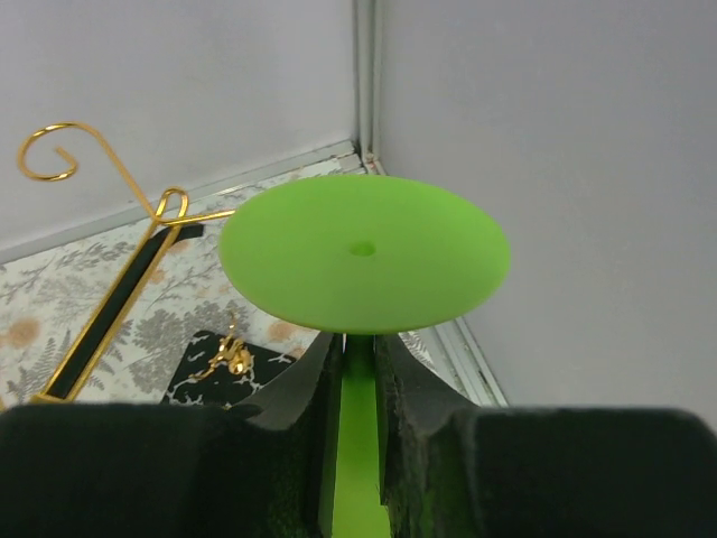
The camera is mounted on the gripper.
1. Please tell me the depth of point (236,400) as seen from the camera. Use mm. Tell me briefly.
Point (236,400) has a depth from the camera of 493 millimetres.
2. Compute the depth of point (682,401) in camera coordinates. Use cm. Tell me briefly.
From the viewpoint of this photo, point (682,401) is 28.4 centimetres away.
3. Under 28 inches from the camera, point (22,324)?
yes
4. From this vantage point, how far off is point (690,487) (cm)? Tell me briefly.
In this image, the depth of point (690,487) is roughly 3.0 centimetres.
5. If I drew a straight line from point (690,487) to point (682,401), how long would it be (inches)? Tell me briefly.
Point (690,487) and point (682,401) sit about 12.7 inches from each other.
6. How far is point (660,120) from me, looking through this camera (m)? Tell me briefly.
Along the camera's viewing axis, point (660,120) is 0.229 metres out.
